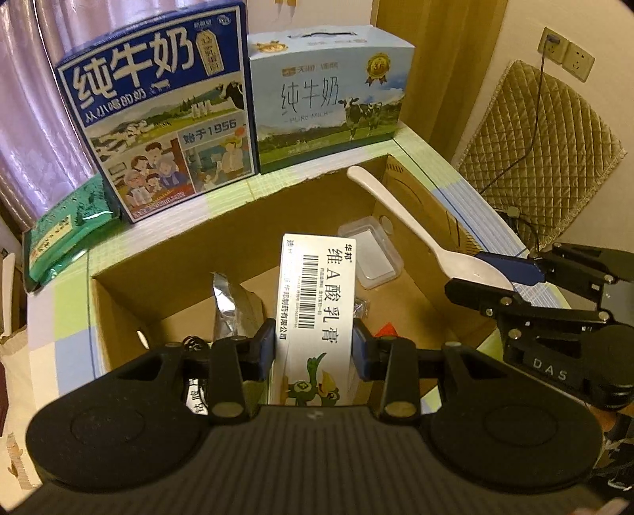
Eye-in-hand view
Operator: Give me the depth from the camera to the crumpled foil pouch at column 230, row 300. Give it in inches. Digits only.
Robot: 10.3
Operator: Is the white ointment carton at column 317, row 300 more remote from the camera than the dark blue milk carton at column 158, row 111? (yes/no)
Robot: No
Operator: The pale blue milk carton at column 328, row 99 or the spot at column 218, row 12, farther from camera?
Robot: pale blue milk carton at column 328, row 99
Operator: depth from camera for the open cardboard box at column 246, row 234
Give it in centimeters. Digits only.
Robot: 28.7
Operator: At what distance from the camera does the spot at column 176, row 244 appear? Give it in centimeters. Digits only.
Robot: 24.3
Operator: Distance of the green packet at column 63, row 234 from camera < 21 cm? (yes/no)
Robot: No
